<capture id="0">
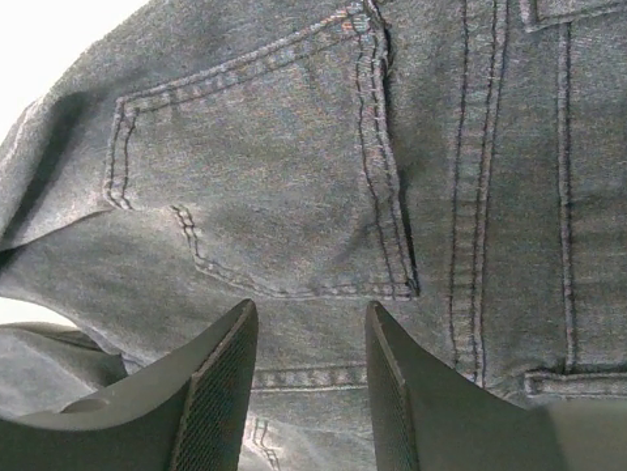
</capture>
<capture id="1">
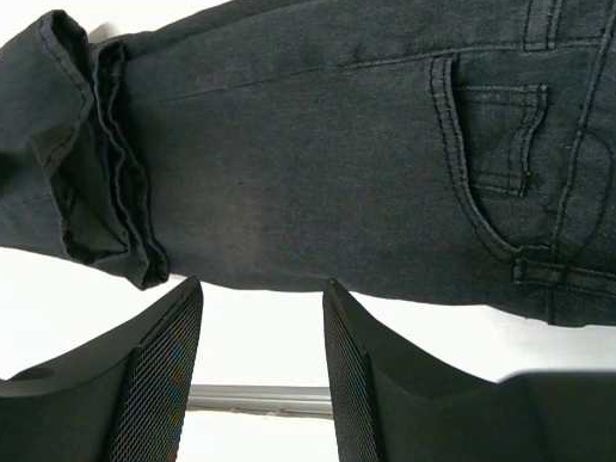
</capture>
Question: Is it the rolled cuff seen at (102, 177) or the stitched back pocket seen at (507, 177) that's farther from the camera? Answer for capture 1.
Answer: the rolled cuff

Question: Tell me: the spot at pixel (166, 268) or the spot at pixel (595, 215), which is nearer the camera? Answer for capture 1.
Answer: the spot at pixel (595, 215)

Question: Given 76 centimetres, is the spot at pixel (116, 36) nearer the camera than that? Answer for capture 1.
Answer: yes

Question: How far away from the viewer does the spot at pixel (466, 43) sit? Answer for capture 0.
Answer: ~15.4 centimetres

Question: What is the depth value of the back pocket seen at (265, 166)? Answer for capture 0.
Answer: ~20.9 centimetres

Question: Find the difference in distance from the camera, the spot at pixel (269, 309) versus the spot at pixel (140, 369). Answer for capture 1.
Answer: ~30.0 centimetres

